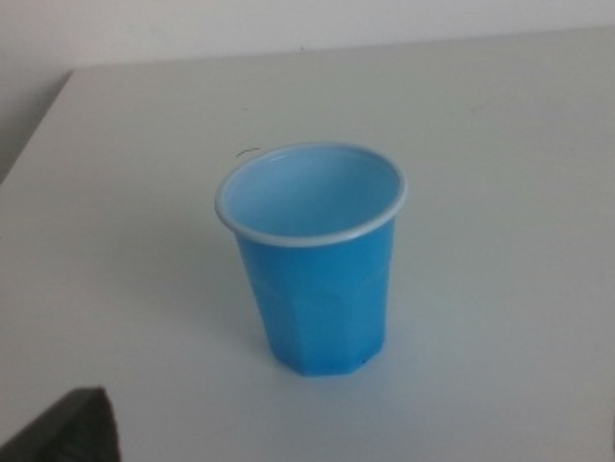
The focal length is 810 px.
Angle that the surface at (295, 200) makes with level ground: 86°
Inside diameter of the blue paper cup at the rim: 2.6 in
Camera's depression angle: 34°
